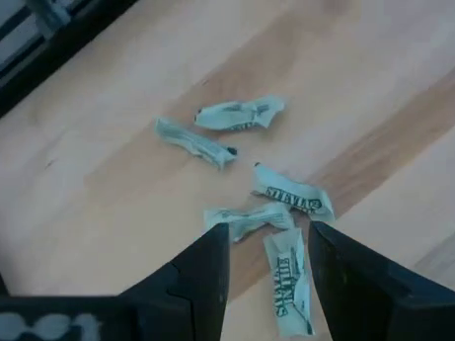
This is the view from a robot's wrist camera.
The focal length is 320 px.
the pale green sachet at pixel [204, 148] horizontal side vs hand = left
forward gap from fingertips along the gripper's axis to the pale green sachet at pixel [204, 148] (cm) = 10.1
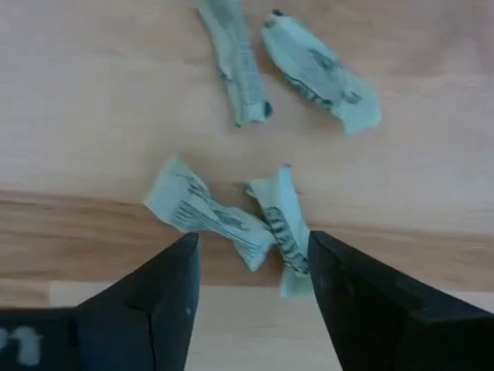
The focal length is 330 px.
the pale green sachet at pixel [309, 63] horizontal side vs hand = right
forward gap from fingertips along the gripper's axis to the pale green sachet at pixel [309, 63] (cm) = 3.8
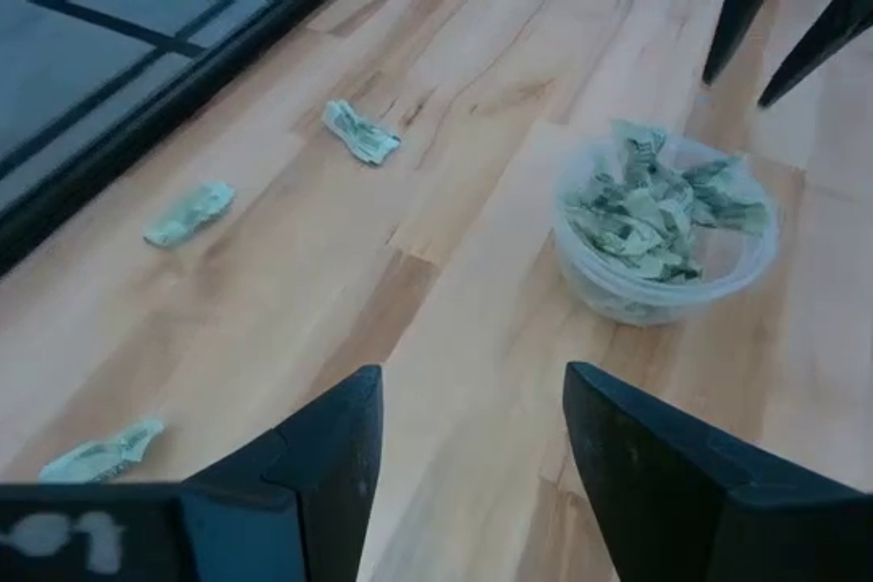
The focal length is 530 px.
the pale green sachet at pixel [206, 202] horizontal side vs hand = left
forward gap from fingertips along the gripper's axis to the pale green sachet at pixel [206, 202] (cm) = 22.2
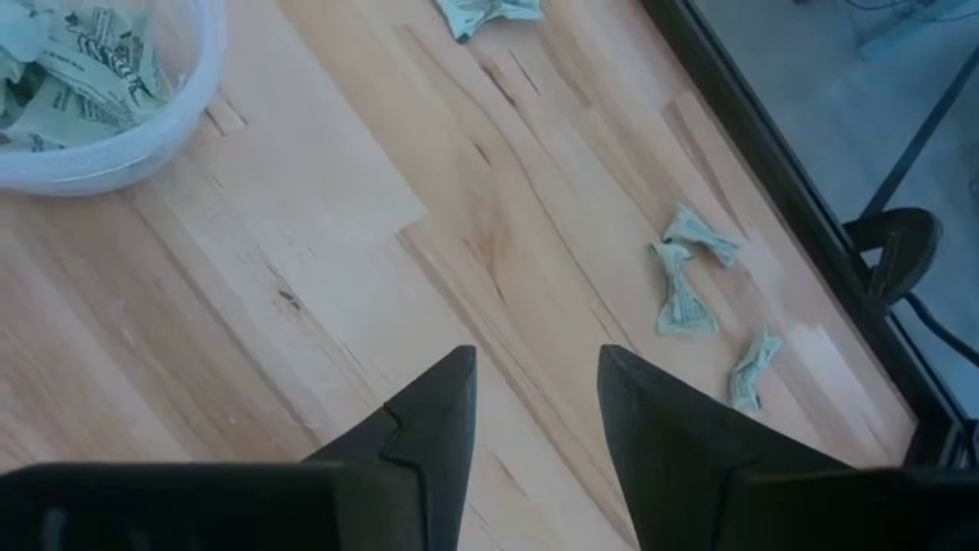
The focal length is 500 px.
the pale green sachet at pixel [689, 319] horizontal side vs hand = right
forward gap from fingertips along the gripper's axis to the pale green sachet at pixel [689, 319] (cm) = 15.5
